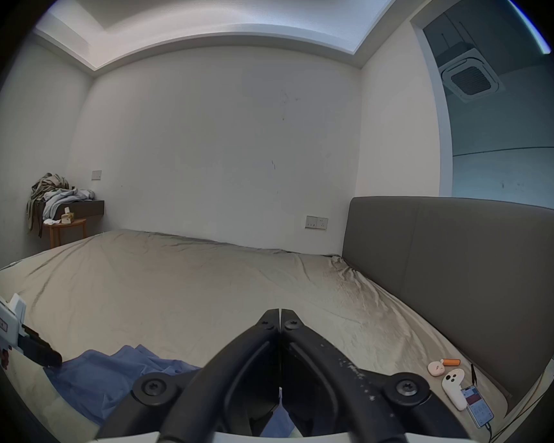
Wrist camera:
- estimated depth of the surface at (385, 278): 2.6 feet.
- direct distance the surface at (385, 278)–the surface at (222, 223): 3.8 feet.
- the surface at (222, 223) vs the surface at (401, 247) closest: The surface at (401, 247).
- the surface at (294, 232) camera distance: 4.6 feet.
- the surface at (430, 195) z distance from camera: 2.1 feet.
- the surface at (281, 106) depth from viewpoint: 4.3 feet.
